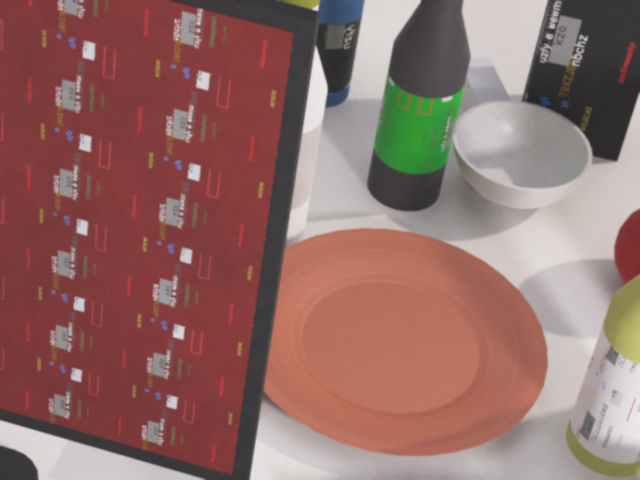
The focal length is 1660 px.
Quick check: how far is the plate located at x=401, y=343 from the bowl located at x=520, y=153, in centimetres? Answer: About 25 centimeters apart.
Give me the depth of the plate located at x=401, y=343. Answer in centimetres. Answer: I'd say 121 centimeters.
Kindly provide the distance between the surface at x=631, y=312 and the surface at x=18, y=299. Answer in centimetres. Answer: That's roughly 41 centimeters.
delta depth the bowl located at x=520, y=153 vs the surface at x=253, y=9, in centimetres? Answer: Approximately 68 centimeters.
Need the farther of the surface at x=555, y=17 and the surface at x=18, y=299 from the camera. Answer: The more distant is the surface at x=555, y=17.
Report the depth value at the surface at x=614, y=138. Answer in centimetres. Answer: 139 centimeters from the camera.
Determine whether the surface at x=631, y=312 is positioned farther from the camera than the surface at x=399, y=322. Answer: No.
